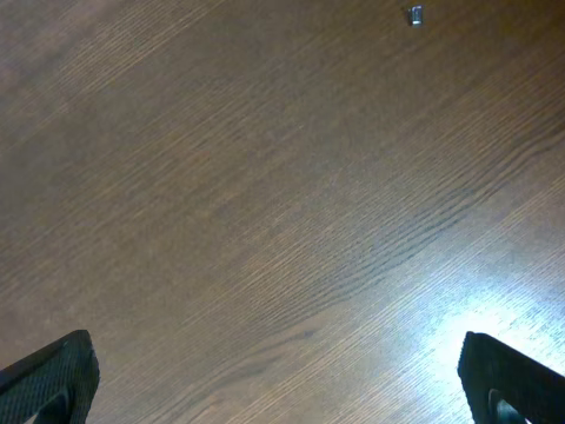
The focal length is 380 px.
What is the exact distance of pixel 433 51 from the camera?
33.2cm

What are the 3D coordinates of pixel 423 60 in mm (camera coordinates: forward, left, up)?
(331, -123, 132)

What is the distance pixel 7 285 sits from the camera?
314mm

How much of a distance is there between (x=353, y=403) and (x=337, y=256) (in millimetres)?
126

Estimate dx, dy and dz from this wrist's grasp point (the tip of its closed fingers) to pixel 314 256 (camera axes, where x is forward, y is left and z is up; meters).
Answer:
(0.230, -0.028, -0.003)

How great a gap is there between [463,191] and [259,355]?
0.224 m

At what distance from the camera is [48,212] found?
0.317 meters

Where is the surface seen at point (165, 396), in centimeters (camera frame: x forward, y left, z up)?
(31.8, 9.8, -15.4)

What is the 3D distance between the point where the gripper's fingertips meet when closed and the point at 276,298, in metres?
0.231

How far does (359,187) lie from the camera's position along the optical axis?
32.7 cm

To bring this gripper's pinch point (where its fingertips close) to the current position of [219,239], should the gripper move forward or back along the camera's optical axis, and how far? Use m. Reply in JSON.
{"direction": "forward", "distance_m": 0.227}

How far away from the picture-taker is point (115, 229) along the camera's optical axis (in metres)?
0.319

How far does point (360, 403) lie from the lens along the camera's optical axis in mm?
324

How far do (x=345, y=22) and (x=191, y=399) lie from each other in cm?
34.7

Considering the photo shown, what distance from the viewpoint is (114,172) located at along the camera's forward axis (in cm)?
31.9

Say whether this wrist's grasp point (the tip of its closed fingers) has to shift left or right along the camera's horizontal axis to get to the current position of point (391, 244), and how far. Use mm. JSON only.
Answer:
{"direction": "right", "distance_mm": 94}

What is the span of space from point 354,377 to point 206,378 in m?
0.125

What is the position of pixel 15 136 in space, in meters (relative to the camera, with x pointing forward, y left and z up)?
(0.316, 0.223, 0.064)

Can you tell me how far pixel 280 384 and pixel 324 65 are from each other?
27.4 centimetres

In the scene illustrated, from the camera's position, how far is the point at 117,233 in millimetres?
319

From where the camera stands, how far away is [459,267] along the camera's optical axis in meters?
0.330

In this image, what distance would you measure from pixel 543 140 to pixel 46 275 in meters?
0.443
